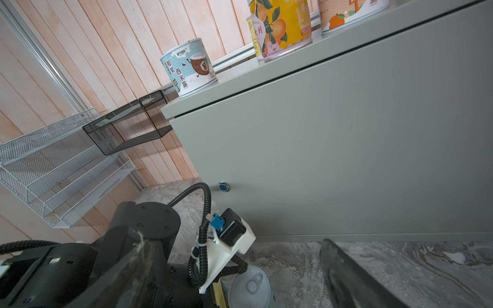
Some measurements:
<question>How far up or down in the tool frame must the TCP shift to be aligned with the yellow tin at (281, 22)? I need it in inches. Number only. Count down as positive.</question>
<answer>-4.8</answer>
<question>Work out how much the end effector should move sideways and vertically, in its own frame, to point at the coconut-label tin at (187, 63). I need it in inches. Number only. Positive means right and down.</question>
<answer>-2.6, -3.2</answer>
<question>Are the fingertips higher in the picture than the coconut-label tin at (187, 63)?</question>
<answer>no</answer>
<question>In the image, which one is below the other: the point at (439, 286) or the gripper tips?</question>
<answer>the point at (439, 286)</answer>
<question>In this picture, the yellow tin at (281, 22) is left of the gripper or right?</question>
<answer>right</answer>
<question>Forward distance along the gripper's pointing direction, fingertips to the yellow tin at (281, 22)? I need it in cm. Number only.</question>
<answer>17.6</answer>
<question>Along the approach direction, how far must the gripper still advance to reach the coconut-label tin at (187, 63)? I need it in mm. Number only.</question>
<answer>224</answer>
